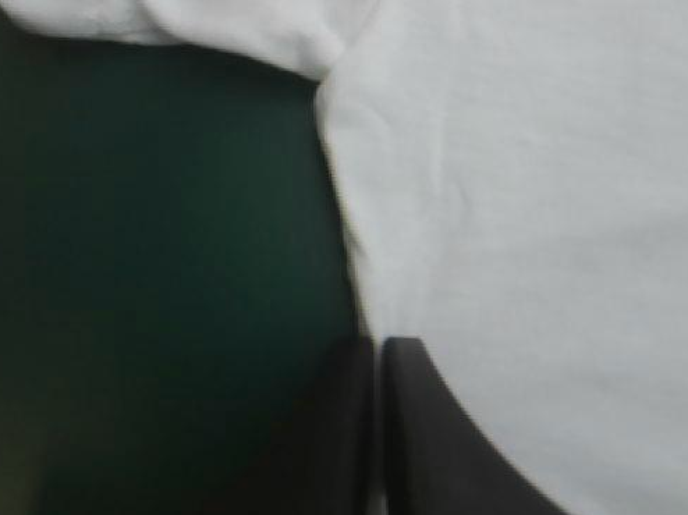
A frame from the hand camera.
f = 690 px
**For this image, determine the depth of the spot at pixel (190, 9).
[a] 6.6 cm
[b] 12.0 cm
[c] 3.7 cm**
[b]

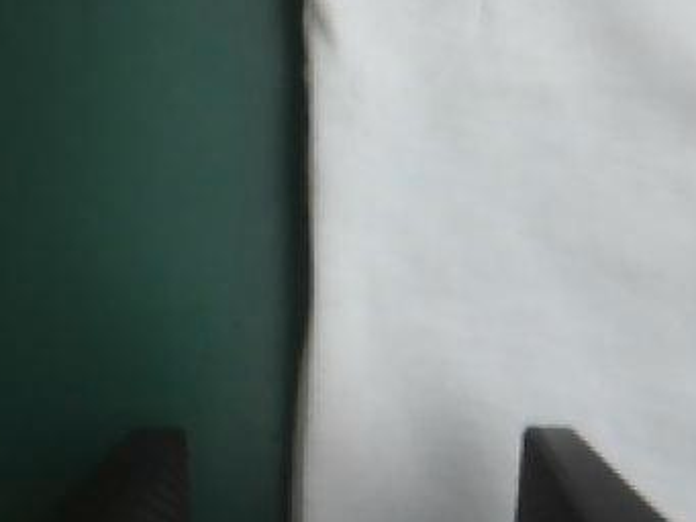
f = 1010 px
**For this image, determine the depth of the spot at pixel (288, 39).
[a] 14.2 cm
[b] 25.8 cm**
[a]

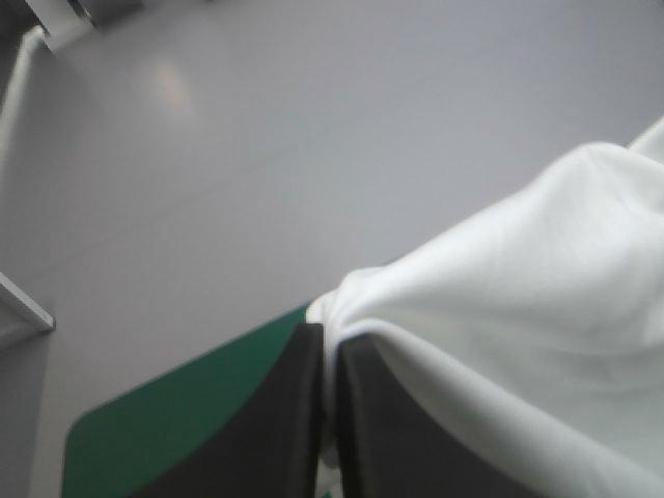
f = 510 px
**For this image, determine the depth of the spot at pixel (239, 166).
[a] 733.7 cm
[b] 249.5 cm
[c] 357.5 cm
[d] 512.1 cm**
[b]

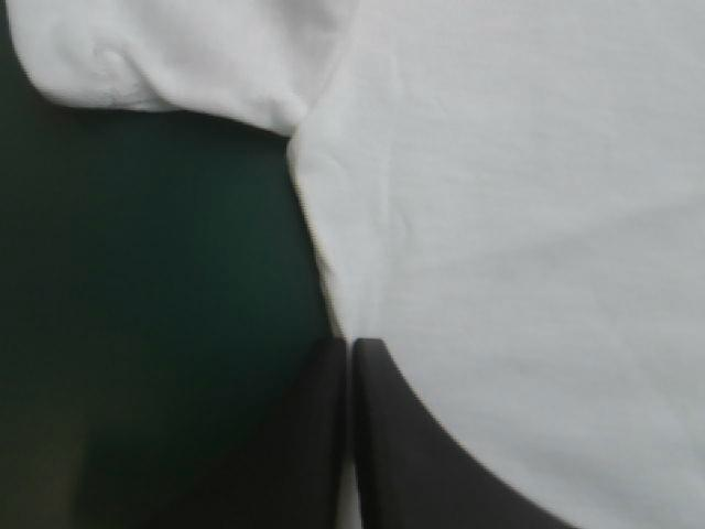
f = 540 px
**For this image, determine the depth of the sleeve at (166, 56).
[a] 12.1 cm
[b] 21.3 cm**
[a]

